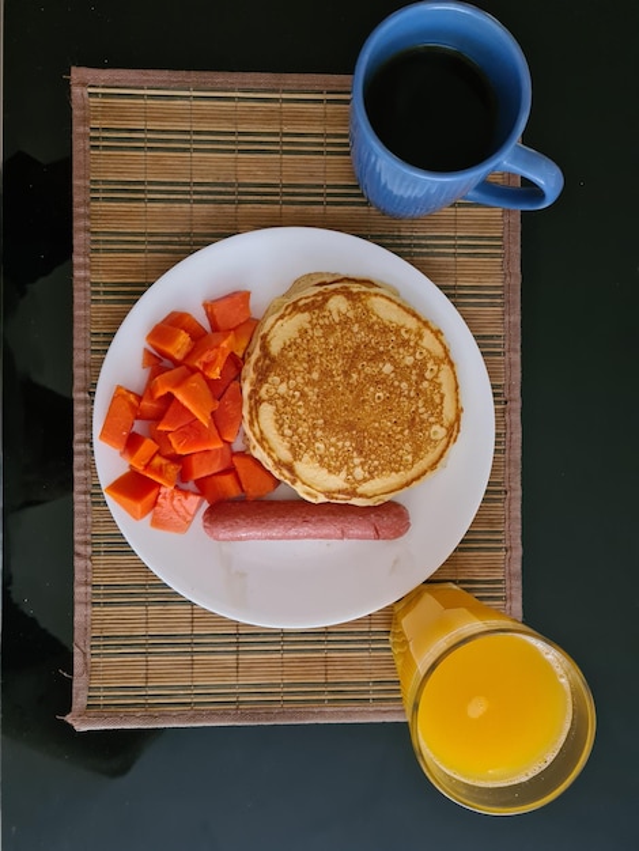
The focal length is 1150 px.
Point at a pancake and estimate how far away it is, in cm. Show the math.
Location: (348, 392)
Edge pixels: (297, 280), (394, 495)
Size in pixels = sqrt((394 - 297)**2 + (495 - 280)**2) = 236 px
True size ~ 14.6 cm
Distance = focal length * true size / size in pixels = 1150 * 14.6 / 236 = 71.1 cm
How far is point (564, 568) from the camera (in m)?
0.793
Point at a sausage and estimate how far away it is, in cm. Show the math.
Location: (303, 521)
Edge pixels: (203, 521), (409, 521)
Size in pixels = 409 - 203 = 206 px
True size ~ 12.9 cm
Distance = focal length * true size / size in pixels = 1150 * 12.9 / 206 = 72.0 cm
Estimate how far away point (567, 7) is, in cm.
78.9
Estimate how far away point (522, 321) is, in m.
0.790
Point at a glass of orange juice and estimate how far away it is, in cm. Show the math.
Location: (488, 703)
Edge pixels: (412, 592), (556, 795)
Size in pixels = sqrt((556 - 412)**2 + (795 - 592)**2) = 249 px
True size ~ 14.8 cm
Distance = focal length * true size / size in pixels = 1150 * 14.8 / 249 = 68.4 cm
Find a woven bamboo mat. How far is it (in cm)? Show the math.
Location: (166, 215)
Edge pixels: (242, 79), (258, 721)
Size in pixels = sqrt((258 - 242)**2 + (721 - 79)**2) = 642 px
True size ~ 42.6 cm
Distance = focal length * true size / size in pixels = 1150 * 42.6 / 642 = 76.3 cm
